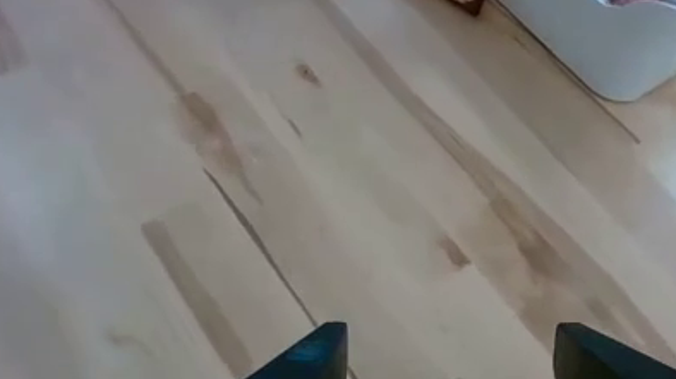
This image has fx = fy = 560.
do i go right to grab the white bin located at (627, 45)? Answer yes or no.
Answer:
yes
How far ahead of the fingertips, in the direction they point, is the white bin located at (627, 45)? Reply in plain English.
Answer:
Close to 9.6 inches.
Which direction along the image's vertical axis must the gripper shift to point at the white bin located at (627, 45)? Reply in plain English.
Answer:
It's up.
